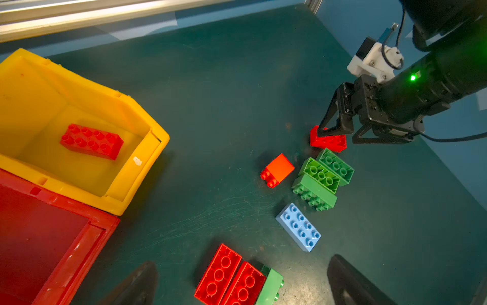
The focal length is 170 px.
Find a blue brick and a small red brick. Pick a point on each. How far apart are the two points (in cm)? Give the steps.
Blue brick: at (298, 227), depth ≈ 25.5 cm
Small red brick: at (278, 170), depth ≈ 26.3 cm
Difference in the image plane ≈ 8.3 cm
Depth difference = 26.3 − 25.5 = 0.8 cm
Straight-line distance = √(difference in the image plane² + depth difference²) = √(8.3² + 0.8²) = 8.3 cm
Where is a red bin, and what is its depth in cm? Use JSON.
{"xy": [97, 227], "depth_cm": 18.2}
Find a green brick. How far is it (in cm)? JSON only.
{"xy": [271, 289], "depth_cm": 21.4}
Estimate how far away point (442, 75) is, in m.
0.163
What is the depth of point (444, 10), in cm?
14.3
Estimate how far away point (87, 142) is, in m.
0.227
